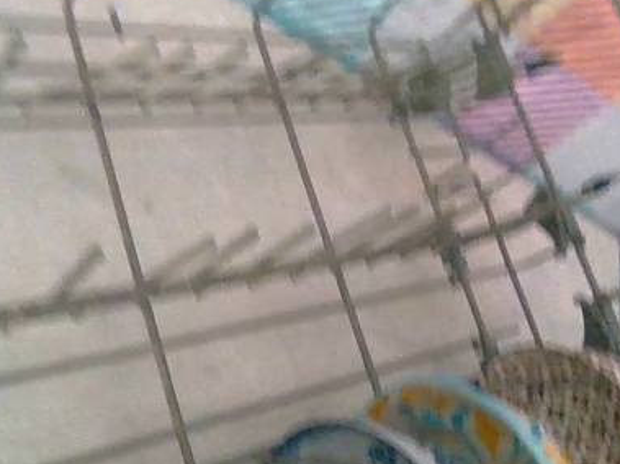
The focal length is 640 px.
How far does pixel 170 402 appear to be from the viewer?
0.311m

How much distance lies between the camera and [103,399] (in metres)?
0.301

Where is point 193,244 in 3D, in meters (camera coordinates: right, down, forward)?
(-0.065, 0.007, 0.360)

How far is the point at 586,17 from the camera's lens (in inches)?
17.33

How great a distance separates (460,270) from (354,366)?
0.301ft

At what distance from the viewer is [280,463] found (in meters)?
0.282

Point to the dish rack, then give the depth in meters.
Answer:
[128,240], 0.318 meters

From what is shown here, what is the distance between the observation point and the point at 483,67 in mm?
444

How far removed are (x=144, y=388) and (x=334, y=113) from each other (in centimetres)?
23.4

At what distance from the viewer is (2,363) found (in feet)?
0.943

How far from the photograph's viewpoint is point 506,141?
538 millimetres

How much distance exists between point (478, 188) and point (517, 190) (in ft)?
0.311

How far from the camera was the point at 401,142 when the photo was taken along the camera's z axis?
475mm

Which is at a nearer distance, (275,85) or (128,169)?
(128,169)

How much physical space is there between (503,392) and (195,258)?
0.180 metres

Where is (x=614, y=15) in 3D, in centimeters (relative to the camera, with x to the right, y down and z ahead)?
(20.1, -14.3, 43.5)

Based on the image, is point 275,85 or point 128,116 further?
point 275,85
